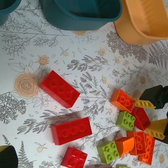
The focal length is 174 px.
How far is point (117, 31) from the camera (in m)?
0.429
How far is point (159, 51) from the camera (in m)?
0.528
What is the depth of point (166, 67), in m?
0.532
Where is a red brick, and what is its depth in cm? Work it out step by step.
Pixel: (142, 118)
Edges: (134, 107), (145, 129)
Size in the image = sqrt((145 - 134)**2 + (129 - 107)**2) = 25 px
Real size ~ 5.4 cm
Depth = focal length * real size / size in the image = 174 * 5.4 / 25 = 37.6 cm
